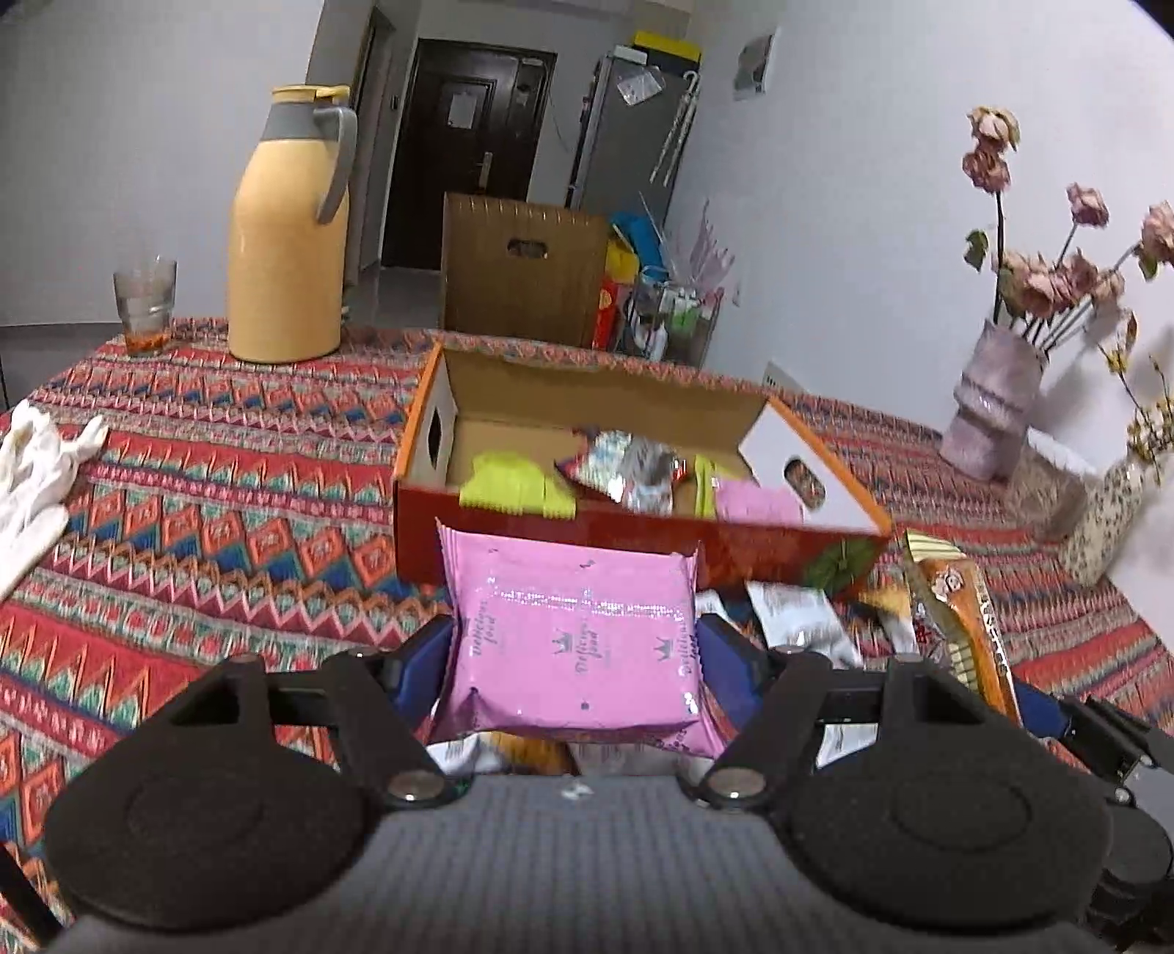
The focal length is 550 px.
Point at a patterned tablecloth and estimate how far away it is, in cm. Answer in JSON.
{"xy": [220, 477], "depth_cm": 34.5}
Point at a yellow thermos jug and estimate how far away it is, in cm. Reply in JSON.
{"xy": [290, 235], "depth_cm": 46.3}
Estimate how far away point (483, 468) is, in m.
0.288
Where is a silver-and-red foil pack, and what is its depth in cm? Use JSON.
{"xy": [631, 470], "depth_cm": 40.8}
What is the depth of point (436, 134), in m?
3.851
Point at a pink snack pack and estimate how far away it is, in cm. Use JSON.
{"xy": [576, 631], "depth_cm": 13.8}
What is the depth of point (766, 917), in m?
0.037
